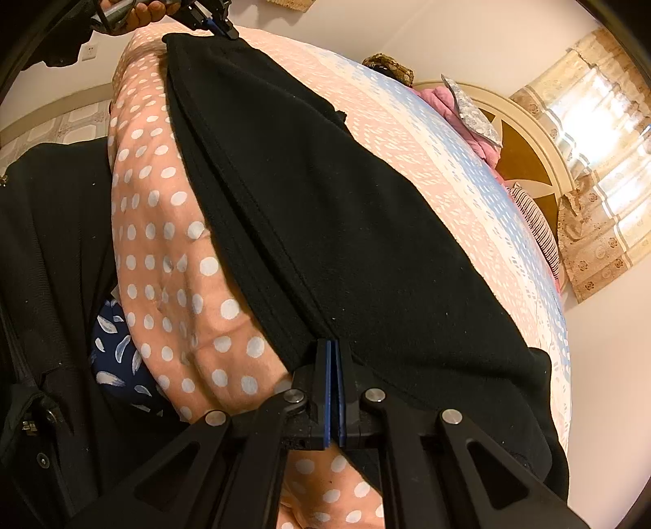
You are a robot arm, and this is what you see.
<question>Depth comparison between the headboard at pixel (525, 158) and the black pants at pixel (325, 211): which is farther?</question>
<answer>The farther one is the headboard.</answer>
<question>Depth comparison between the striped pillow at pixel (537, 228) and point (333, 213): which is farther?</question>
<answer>The farther one is the striped pillow at pixel (537, 228).</answer>
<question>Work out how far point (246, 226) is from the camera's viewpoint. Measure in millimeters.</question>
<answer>That's 120 millimeters.</answer>
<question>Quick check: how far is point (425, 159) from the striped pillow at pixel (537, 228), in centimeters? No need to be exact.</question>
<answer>That's roughly 130 centimeters.</answer>
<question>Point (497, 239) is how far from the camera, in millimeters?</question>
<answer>427 millimeters.</answer>
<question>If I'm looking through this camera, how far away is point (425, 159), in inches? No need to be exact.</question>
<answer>Looks like 15 inches.</answer>
